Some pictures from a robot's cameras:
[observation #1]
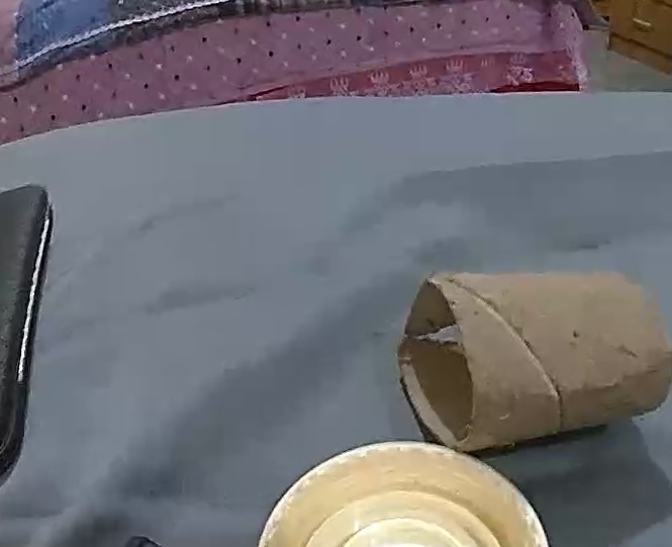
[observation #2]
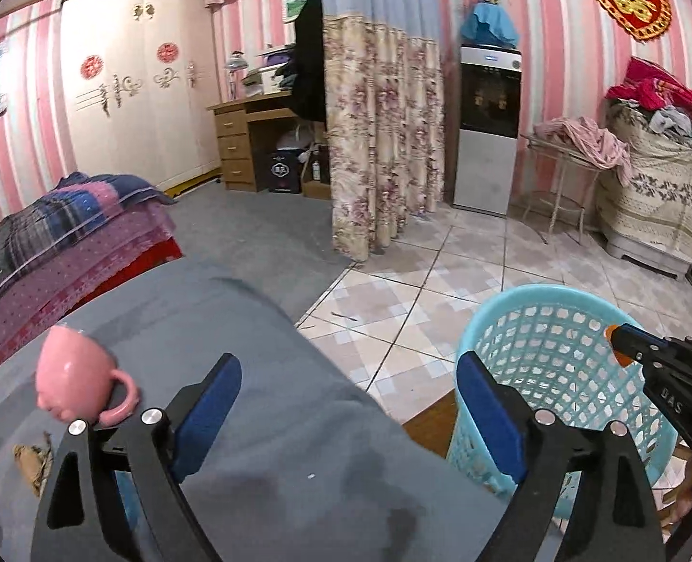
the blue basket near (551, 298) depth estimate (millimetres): 276
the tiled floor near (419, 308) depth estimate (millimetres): 1002
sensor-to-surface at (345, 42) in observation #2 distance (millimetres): 700
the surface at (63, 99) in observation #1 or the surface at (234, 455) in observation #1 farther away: surface at (63, 99) in observation #1
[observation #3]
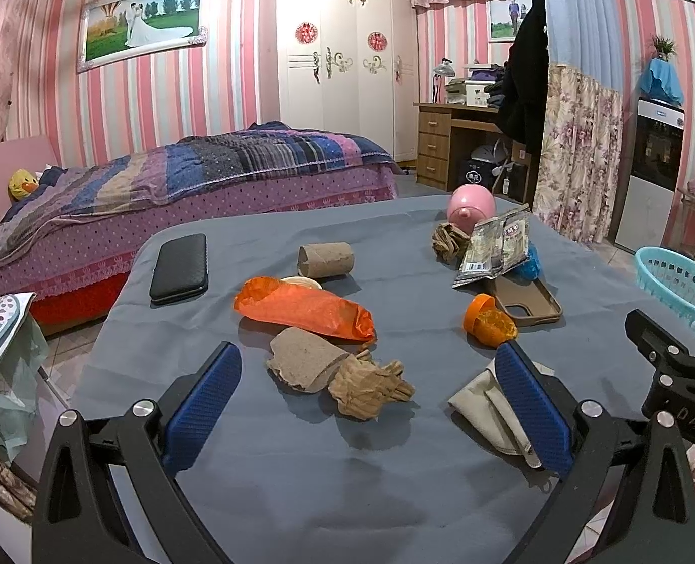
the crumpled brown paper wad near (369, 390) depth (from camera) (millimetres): 198
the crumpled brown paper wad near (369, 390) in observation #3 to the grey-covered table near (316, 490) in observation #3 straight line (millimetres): 78
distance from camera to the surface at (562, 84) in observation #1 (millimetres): 1159
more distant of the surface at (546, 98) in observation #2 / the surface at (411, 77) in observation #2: surface at (546, 98) in observation #2
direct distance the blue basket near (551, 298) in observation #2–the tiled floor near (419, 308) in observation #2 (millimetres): 731
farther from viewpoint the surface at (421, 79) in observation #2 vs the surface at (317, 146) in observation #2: surface at (317, 146) in observation #2
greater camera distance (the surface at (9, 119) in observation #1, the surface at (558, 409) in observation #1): surface at (9, 119) in observation #1
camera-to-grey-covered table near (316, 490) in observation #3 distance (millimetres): 165
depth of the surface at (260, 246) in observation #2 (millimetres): 1419
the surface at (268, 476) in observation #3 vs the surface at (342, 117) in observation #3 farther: surface at (342, 117) in observation #3
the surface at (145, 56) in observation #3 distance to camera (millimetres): 1818
